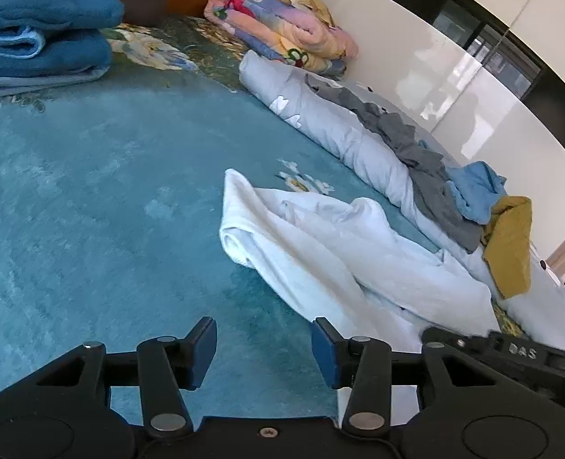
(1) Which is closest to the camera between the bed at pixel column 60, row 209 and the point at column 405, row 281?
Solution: The bed at pixel column 60, row 209
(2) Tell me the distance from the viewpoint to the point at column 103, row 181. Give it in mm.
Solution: 244 mm
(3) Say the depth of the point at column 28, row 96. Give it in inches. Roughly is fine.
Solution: 10 in
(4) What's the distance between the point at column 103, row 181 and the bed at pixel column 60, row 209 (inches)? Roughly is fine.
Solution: 2 in
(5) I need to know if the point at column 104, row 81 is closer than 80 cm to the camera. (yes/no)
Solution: Yes
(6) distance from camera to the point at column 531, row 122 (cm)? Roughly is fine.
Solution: 141 cm
